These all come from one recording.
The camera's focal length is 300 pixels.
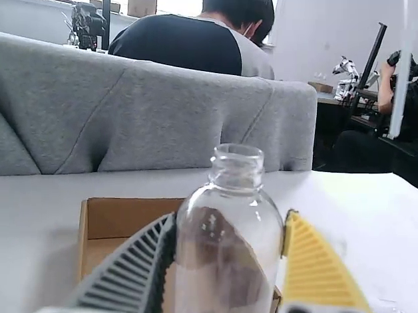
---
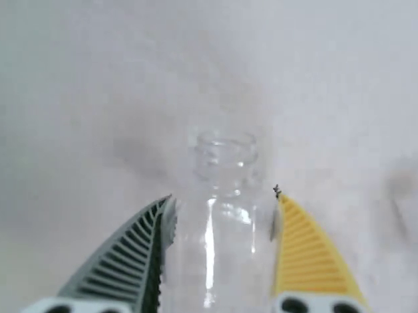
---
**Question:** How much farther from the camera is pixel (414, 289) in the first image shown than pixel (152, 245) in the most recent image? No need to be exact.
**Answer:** 25 cm

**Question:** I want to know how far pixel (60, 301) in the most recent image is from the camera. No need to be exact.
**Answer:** ~7 cm

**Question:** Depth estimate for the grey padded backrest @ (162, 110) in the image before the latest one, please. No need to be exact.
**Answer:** ~47 cm

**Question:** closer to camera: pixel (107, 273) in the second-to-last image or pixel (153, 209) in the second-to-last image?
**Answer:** Pixel (107, 273) in the second-to-last image

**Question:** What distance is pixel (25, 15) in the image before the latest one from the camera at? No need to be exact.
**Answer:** ~209 cm

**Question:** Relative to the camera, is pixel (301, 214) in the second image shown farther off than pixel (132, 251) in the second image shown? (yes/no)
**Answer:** Yes

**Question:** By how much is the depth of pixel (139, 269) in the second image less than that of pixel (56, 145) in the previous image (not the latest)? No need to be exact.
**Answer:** 35 cm

